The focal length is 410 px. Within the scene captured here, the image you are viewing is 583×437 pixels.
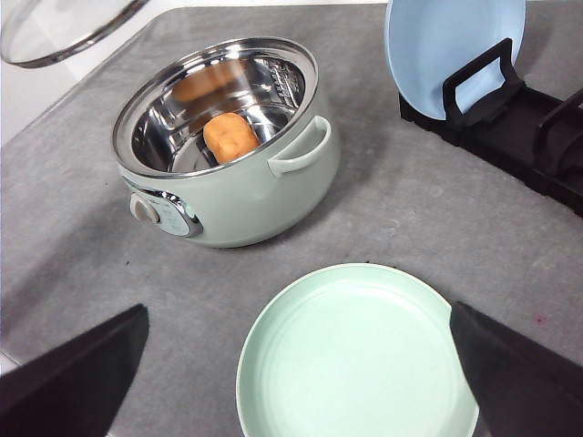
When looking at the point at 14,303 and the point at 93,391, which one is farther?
the point at 14,303

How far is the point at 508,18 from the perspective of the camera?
494 millimetres

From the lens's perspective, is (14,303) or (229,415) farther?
(14,303)

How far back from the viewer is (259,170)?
1.268 ft

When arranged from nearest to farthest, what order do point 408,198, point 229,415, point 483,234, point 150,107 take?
point 229,415, point 483,234, point 408,198, point 150,107

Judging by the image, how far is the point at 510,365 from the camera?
0.09 m

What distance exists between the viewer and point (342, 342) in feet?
1.22

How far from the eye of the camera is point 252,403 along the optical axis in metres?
0.35

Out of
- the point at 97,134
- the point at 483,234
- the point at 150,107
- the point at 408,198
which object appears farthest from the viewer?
the point at 97,134

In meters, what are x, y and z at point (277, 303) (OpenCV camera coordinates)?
(-0.021, 0.083, 0.395)

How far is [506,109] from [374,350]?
0.34m

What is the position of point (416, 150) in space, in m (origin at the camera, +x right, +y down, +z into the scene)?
(0.145, -0.082, 0.509)

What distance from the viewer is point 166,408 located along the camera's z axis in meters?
0.39

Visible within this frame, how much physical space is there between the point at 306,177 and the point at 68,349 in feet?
1.10

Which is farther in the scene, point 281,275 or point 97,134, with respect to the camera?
point 97,134

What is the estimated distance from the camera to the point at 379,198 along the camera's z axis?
47.7 centimetres

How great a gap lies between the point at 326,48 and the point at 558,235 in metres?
0.49

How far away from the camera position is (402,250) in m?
0.43

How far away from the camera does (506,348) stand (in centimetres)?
9.4

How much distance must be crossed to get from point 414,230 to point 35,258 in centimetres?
50.2

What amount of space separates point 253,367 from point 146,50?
2.568 feet

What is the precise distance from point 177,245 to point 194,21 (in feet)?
2.11

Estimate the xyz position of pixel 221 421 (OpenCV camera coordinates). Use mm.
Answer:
(-69, 180, 365)
